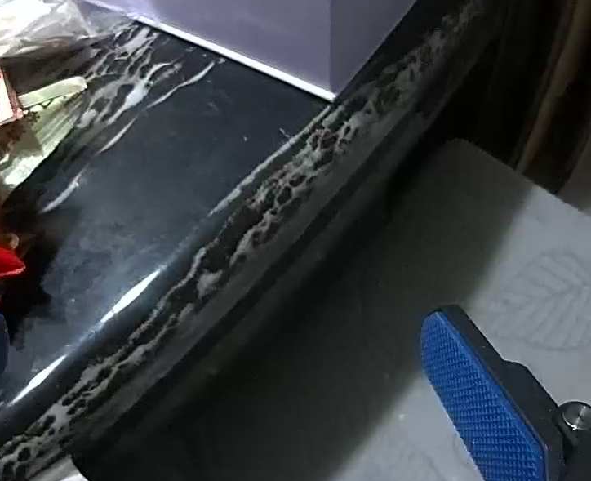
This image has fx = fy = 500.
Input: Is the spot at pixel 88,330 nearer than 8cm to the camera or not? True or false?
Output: false
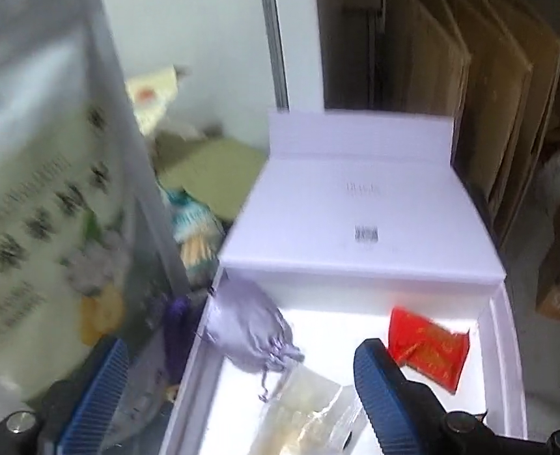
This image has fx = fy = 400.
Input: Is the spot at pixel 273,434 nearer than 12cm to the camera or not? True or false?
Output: false
